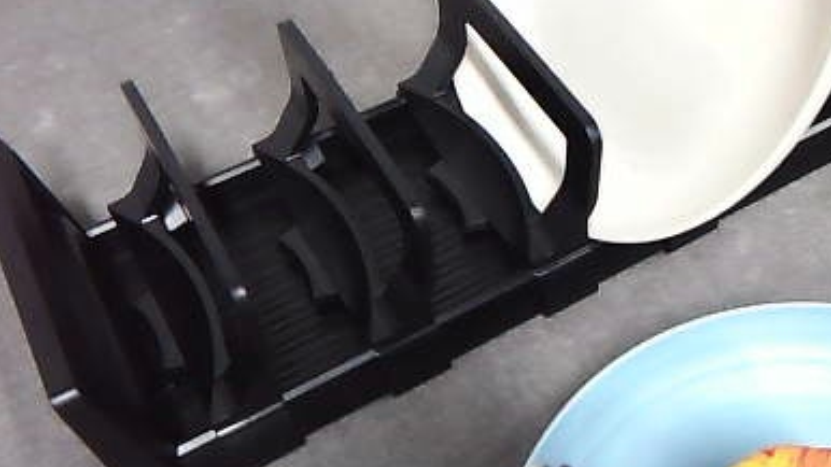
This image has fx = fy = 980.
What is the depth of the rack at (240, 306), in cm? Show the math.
Actual size ≈ 17.4 cm
Edge pixels: (28, 341), (545, 67)
Size in the image = √((545 - 28)² + (341 - 67)²) = 585 px
Depth = focal length · actual size / size in the image = 980 · 17.4 / 585 = 29.1 cm
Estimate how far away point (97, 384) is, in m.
0.27
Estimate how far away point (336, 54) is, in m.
0.44
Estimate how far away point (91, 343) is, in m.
0.29
